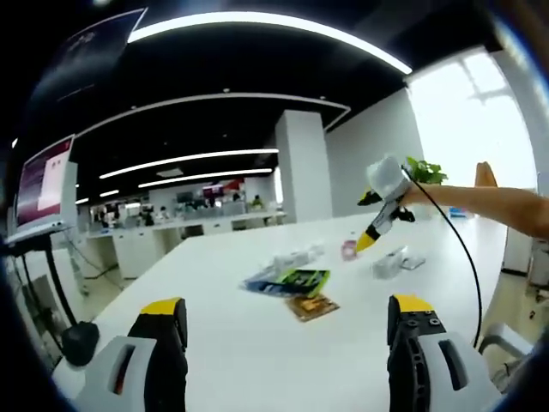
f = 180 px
Distance of the point at [165, 315] from the lens, in centimeters? Return JSON. Answer: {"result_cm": 7.4}
Which sits further from the lens, the point at [274, 132] or the point at [275, 181]? Return JSON. Answer: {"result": "point at [275, 181]"}
Depth order question: does the point at [221, 354] come after the point at [293, 278] going away from the camera? Return JSON. Answer: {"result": false}
